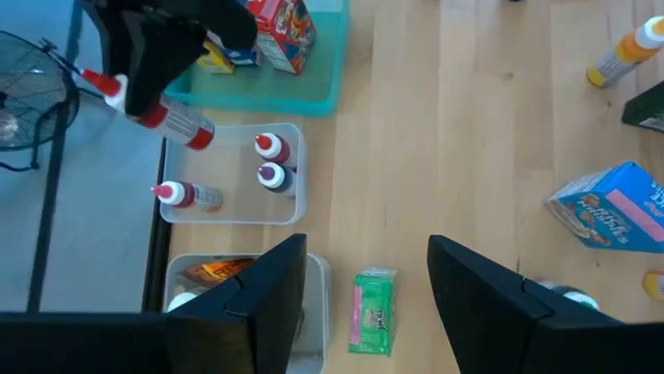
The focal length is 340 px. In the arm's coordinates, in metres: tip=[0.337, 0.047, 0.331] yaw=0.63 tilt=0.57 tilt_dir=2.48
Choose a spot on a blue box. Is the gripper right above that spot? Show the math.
Blue box: at (607, 206)
Where the gripper would land: (389, 255)
Offset right in the image ≈ 0.201 m
Offset up in the image ≈ 0.042 m
Image right, in the arm's axes = (cos(yaw), sin(yaw)) = (cos(0.63), sin(0.63)) = (0.808, 0.589)
Image up, in the arm's axes = (-sin(yaw), cos(yaw)) = (-0.589, 0.808)
Move = offset right × image right + offset up × image up = 0.201 × (0.808, 0.589) + 0.042 × (-0.589, 0.808) = (0.138, 0.152) m
Target = tip + move = (0.337, 0.047) + (0.138, 0.152) = (0.475, 0.199) m
Distance to move = √(0.138² + 0.152²) = 0.205 m
Lined up (within 0.02 m)? 0.205 ≥ 0.02, so no
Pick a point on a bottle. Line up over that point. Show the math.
Bottle: at (639, 46)
Where the gripper would land: (389, 255)
Offset right in the image ≈ 0.264 m
Offset up in the image ≈ 0.210 m
Image right, in the arm's axes = (cos(yaw), sin(yaw)) = (cos(0.63), sin(0.63)) = (0.808, 0.589)
Image up, in the arm's axes = (-sin(yaw), cos(yaw)) = (-0.589, 0.808)
Move = offset right × image right + offset up × image up = 0.264 × (0.808, 0.589) + 0.210 × (-0.589, 0.808) = (0.090, 0.325) m
Target = tip + move = (0.337, 0.047) + (0.090, 0.325) = (0.427, 0.372) m
Distance to move = √(0.090² + 0.325²) = 0.337 m
Lined up already (within 0.02 m)? 0.337 ≥ 0.02, so no
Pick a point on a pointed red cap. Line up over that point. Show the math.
Pointed red cap: at (109, 86)
Where the gripper would land: (389, 255)
Offset right in the image ≈ -0.204 m
Offset up in the image ≈ 0.128 m
Image right, in the arm's axes = (cos(yaw), sin(yaw)) = (cos(0.63), sin(0.63)) = (0.808, 0.589)
Image up, in the arm's axes = (-sin(yaw), cos(yaw)) = (-0.589, 0.808)
Move = offset right × image right + offset up × image up = -0.204 × (0.808, 0.589) + 0.128 × (-0.589, 0.808) = (-0.240, -0.017) m
Target = tip + move = (0.337, 0.047) + (-0.240, -0.017) = (0.097, 0.030) m
Distance to move = √((-0.240)² + (-0.017)²) = 0.241 m
Lined up already (within 0.02 m)? 0.241 ≥ 0.02, so no
